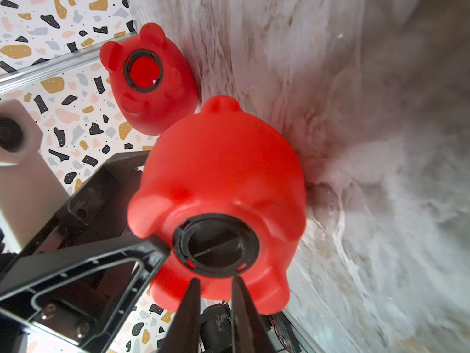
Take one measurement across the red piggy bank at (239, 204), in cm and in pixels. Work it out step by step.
Physical size ≈ 7.6 cm
Opposite edges: (130, 201), (305, 207)
Apparent size = √((305 − 130)² + (207 − 201)²) = 175 px
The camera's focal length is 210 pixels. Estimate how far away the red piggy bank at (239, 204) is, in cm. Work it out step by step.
Distance = focal length × physical size ÷ apparent size = 210 × 7.6 ÷ 175 = 9.1 cm
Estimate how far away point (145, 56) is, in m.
0.240
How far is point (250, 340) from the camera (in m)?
0.062
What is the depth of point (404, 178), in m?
0.078
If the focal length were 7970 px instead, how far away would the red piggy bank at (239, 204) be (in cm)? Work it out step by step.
Distance = focal length × physical size ÷ apparent size = 7970 × 7.6 ÷ 175 = 346.1 cm
